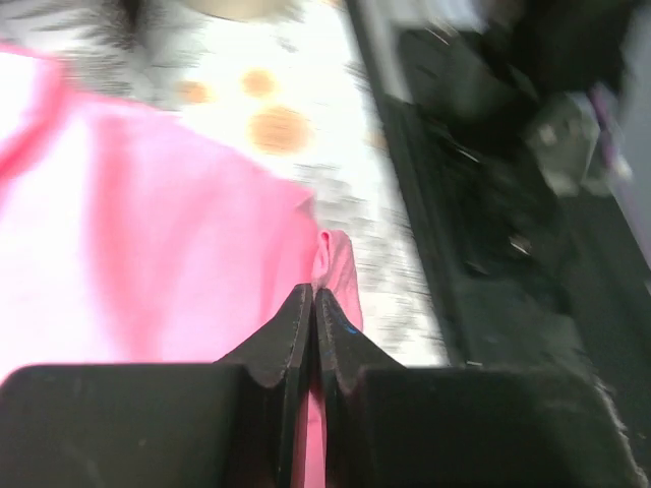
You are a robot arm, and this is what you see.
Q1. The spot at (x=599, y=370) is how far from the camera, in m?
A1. around 0.207m

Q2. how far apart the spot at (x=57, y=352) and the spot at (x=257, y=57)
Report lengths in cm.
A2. around 21.8cm

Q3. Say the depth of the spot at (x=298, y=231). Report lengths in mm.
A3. around 215mm

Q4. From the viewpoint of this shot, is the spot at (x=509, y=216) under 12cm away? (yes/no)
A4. no

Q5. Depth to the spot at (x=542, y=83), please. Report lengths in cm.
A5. around 17.4cm

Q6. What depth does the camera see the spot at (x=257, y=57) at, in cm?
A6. around 27.6cm

